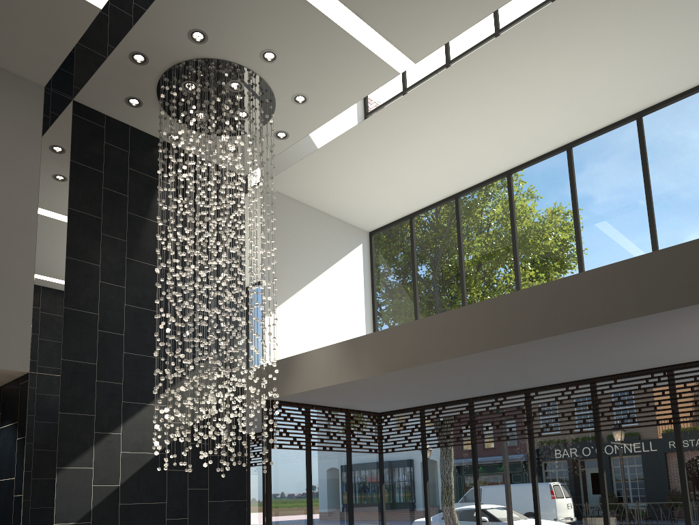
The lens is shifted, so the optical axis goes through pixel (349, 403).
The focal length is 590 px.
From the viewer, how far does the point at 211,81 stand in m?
6.01

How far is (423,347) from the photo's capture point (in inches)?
242

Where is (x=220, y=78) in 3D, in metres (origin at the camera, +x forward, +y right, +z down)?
(6.29, -1.38, -3.48)

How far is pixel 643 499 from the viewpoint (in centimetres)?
670

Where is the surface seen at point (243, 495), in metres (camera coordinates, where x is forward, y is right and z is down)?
(7.49, -1.35, 1.17)

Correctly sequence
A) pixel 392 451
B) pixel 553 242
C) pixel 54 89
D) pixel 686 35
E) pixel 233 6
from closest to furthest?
pixel 233 6
pixel 686 35
pixel 54 89
pixel 553 242
pixel 392 451

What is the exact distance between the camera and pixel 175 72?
20.3ft

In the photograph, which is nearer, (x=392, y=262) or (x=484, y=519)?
(x=484, y=519)

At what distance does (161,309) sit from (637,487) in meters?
5.69

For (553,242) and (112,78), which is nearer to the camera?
(112,78)

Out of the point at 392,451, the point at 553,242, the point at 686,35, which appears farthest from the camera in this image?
the point at 392,451

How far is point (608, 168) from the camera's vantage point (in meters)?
7.33

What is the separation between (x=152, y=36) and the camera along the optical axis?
18.7ft

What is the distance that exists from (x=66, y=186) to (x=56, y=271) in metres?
0.99

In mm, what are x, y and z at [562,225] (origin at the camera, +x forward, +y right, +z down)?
(7680, 2774, -2331)

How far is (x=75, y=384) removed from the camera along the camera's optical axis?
20.2ft

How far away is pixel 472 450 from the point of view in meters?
8.28

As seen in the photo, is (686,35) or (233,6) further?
(686,35)

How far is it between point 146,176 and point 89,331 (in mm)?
2136

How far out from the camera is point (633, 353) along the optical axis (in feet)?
19.5

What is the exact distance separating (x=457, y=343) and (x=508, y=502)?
2.95 metres

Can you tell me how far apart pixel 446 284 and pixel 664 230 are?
3025 millimetres

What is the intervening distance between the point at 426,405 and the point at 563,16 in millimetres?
4993
